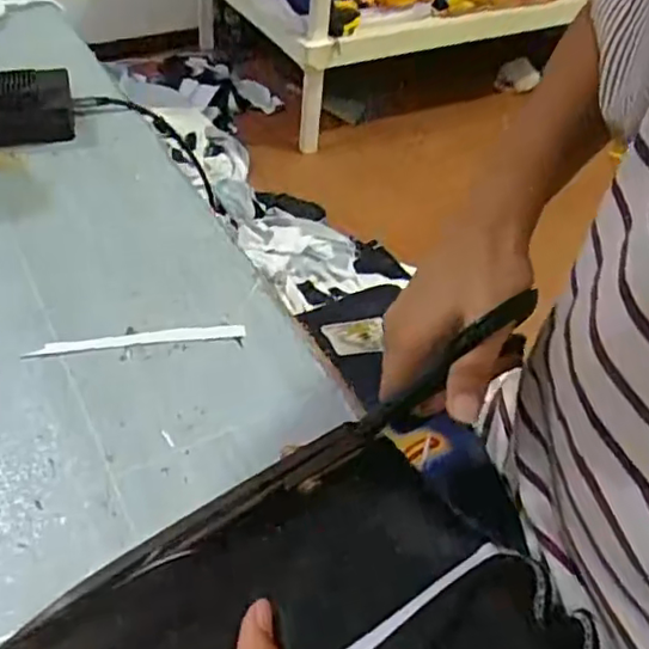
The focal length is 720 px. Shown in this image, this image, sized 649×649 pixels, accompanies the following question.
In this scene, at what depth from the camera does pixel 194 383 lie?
1.345ft

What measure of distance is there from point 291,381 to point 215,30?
6.389 ft

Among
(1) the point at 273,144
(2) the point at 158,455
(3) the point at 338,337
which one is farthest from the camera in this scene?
(1) the point at 273,144

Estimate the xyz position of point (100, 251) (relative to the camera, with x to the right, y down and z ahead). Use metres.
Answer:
(-0.154, -0.050, 0.481)

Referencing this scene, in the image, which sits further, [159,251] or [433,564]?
[159,251]

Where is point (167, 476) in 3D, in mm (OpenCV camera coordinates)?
(-82, 79, 371)

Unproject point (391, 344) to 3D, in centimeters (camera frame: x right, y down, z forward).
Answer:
(3.4, 1.0, 38.1)

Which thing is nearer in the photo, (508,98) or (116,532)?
(116,532)

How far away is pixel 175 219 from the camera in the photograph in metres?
0.511

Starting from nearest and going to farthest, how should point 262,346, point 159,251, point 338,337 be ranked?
point 262,346 → point 159,251 → point 338,337

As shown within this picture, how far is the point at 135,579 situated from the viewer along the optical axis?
0.315 metres

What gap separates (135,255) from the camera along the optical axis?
19.04 inches

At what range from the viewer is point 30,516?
1.135 feet

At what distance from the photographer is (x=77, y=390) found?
40.0 cm

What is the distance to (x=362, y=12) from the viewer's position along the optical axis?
5.394 feet

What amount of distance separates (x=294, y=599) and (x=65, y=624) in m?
0.098

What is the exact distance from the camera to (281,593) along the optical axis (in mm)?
324

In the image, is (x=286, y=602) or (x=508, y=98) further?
(x=508, y=98)

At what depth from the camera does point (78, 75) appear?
761 millimetres

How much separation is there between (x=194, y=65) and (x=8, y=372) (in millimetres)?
1811

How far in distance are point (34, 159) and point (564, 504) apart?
45.2 centimetres

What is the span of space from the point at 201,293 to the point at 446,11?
5.057ft

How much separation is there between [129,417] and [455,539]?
0.180m
